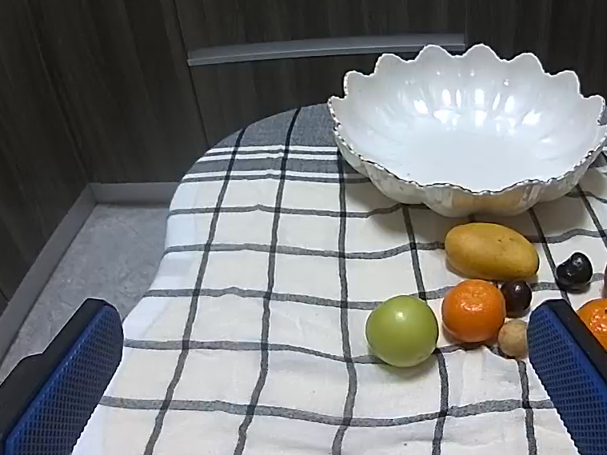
Q1. The green apple should sit in the middle of the final image. Adding canvas is not allowed, only trimming: which side, right or left?
A1. left

Q2. Would swinging the camera right bring the green apple closer to the middle of the image?
A2. yes

Q3. Is the part of the white scalloped bowl at pixel 452,133 lost if only the left half of the frame is kept?
A3. yes

